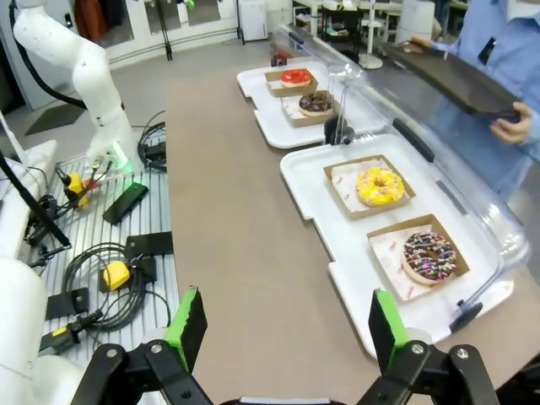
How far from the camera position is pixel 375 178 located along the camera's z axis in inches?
22.24

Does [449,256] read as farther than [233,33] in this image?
No

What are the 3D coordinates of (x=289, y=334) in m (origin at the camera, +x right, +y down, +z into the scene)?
(0.028, 0.181, 0.417)

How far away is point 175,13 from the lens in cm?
339.4

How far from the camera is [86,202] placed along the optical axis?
32.58 inches

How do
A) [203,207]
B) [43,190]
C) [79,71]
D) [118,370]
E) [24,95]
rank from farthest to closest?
[24,95] > [43,190] > [79,71] > [203,207] > [118,370]

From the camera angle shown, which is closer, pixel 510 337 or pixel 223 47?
pixel 510 337

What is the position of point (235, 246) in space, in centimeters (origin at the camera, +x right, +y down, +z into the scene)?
(-6.0, 6.5, 52.7)

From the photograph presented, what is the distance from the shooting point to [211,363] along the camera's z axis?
0.393 metres

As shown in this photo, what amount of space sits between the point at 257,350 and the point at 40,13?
2.967 ft

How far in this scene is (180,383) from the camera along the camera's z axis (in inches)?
2.99

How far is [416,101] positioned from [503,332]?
268.8 cm

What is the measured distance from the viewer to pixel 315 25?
2.858 m

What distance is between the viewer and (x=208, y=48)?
368.1cm

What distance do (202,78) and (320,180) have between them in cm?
67.0

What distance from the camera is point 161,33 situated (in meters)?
3.532

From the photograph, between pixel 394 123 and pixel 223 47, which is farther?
pixel 223 47

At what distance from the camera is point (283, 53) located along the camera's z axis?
941 millimetres

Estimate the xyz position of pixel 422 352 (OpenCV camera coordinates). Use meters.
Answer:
(0.049, 0.046, 0.082)

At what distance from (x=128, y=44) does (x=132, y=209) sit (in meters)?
3.867

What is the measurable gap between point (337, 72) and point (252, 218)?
1.117 ft

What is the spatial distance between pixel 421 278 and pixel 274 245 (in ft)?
0.820

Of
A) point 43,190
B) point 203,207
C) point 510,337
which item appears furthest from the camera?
point 43,190
